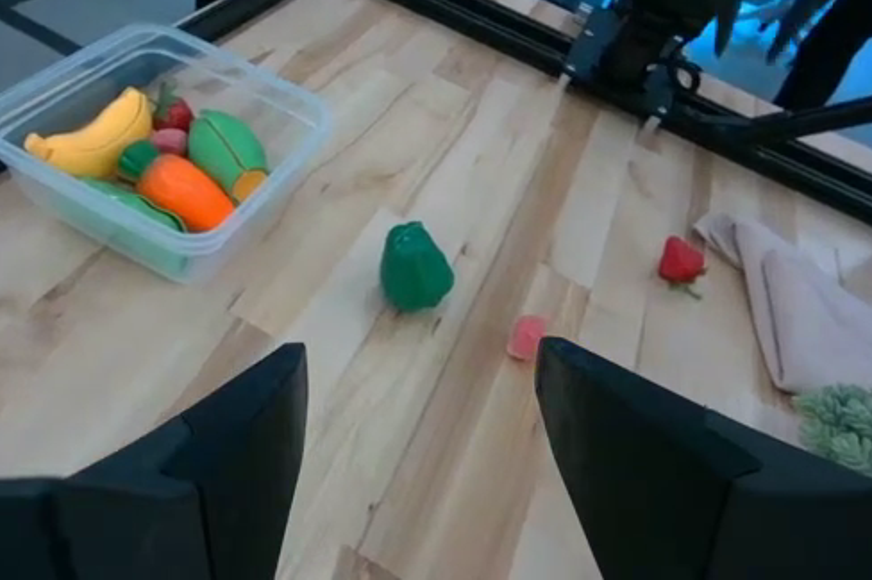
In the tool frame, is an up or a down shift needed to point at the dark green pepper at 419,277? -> down
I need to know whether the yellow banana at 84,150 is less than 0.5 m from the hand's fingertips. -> yes
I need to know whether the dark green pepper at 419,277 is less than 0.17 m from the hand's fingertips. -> no
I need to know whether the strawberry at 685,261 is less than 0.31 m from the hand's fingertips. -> no
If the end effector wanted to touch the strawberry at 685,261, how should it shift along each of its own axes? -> right by 0.247 m, down by 0.101 m, forward by 0.344 m
